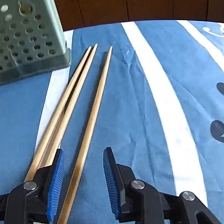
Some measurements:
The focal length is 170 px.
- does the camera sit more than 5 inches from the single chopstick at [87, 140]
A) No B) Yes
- B
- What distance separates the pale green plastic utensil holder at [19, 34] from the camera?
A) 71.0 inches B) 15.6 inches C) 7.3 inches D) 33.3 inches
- C
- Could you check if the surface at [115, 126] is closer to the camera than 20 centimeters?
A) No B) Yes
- B
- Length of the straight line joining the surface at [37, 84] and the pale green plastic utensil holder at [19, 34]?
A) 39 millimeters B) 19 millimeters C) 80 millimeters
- C
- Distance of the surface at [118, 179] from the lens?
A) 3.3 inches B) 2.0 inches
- A
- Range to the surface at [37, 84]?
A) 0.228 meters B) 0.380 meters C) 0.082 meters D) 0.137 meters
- A
